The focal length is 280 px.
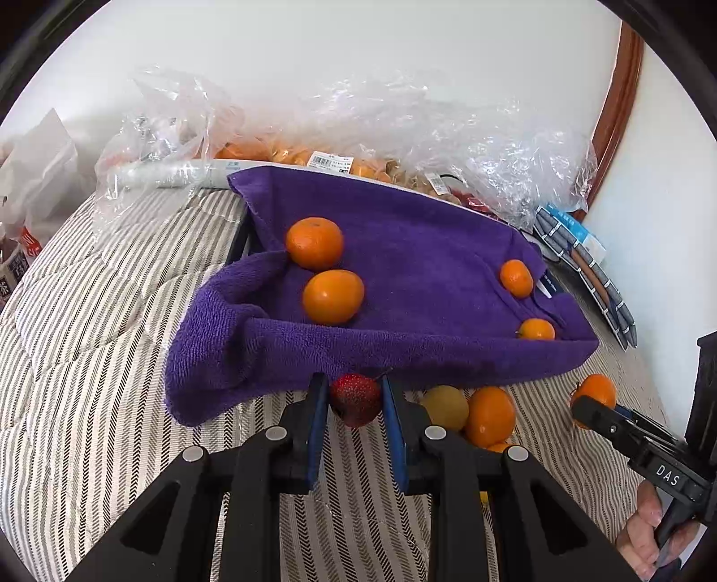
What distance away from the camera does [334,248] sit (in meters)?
0.188

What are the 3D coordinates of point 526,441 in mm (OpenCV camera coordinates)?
(117, 89, 145)

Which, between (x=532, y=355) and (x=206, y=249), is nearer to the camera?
(x=532, y=355)

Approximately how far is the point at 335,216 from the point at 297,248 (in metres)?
0.092

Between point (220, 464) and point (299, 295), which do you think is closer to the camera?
point (220, 464)

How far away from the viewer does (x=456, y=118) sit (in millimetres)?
337

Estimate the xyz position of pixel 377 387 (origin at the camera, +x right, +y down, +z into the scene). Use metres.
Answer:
(0.010, 0.033, 0.115)

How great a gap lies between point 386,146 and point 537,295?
0.293 m

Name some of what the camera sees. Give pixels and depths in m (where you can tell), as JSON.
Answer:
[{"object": "small yellow fruit", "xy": [484, 497]}, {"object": "purple towel", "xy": [403, 278], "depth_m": 0.220}, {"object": "plastic bags", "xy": [403, 134], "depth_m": 0.353}]

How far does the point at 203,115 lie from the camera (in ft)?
0.550

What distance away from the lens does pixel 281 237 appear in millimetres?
202

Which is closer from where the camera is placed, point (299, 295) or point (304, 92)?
point (299, 295)

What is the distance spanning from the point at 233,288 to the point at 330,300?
0.172ft

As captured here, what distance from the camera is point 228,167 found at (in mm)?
243

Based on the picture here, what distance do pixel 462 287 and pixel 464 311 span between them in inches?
1.22

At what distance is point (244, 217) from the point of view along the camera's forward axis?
0.171 m

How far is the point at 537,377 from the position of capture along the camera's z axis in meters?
0.183

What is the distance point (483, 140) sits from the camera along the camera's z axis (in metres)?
0.341
